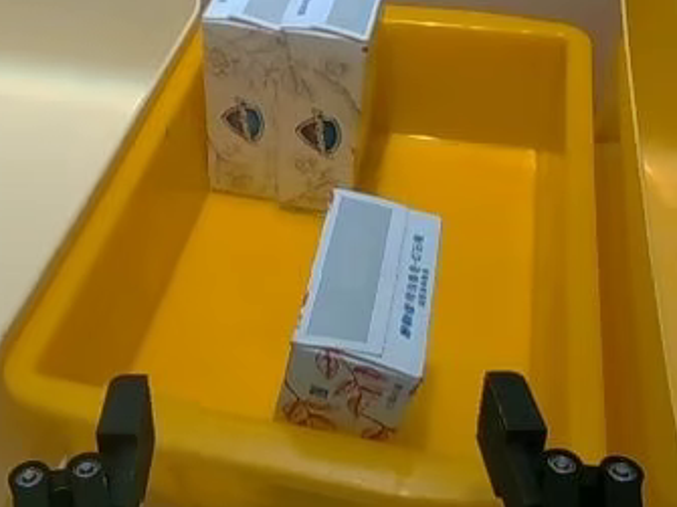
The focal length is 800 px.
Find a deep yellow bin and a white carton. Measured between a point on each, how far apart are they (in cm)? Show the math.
Deep yellow bin: pixel (176, 285), depth ≈ 35.6 cm
White carton: pixel (356, 360), depth ≈ 20.4 cm
Difference in the image plane ≈ 6.4 cm
Depth difference = 35.6 - 20.4 = 15.2 cm
Total distance = √(difference in the image plane² + depth difference²) = √(6.4² + 15.2²) = 16.5 cm
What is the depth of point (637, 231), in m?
0.218
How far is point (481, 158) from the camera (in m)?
0.404
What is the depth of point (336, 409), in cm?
22.2
